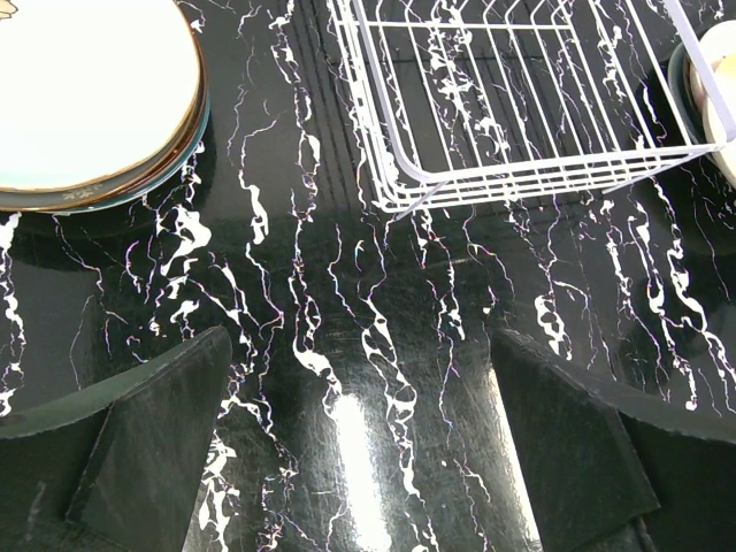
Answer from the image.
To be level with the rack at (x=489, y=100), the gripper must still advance 36.3 centimeters.
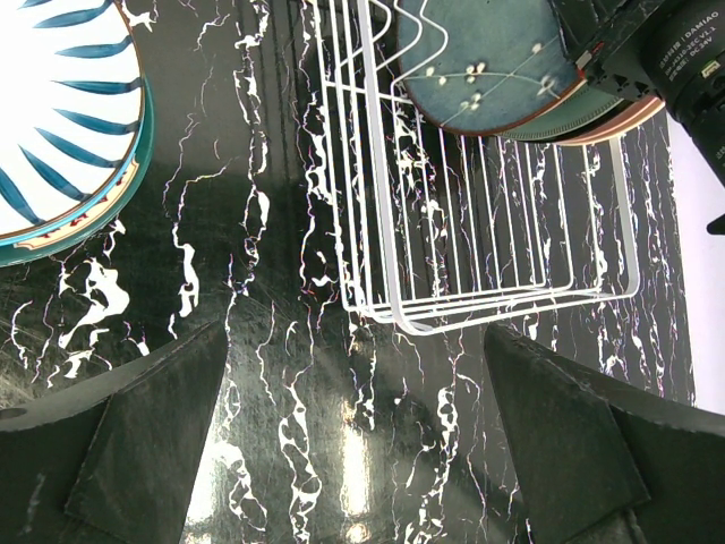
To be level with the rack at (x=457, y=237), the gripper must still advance 25.5 centimeters.
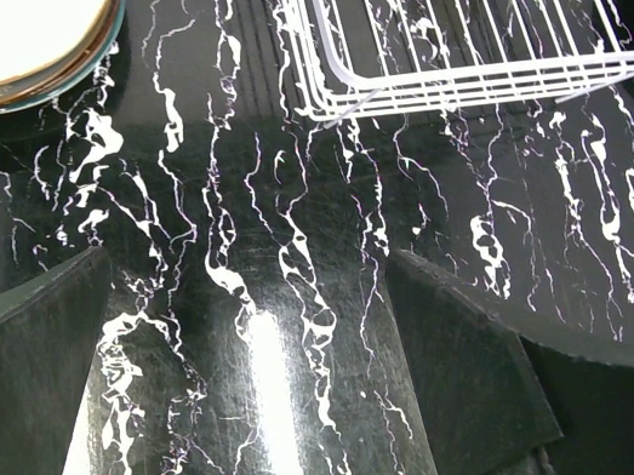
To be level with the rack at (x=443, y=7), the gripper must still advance 34.6 centimeters.
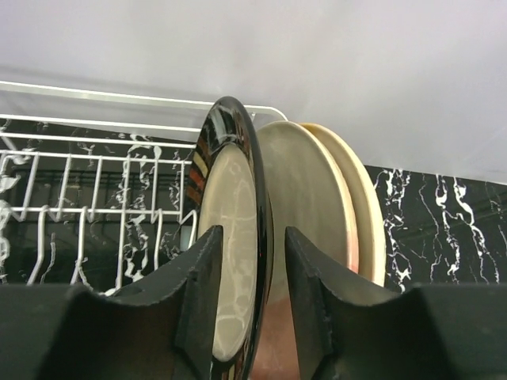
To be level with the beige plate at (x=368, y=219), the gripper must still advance 2.0 centimeters.
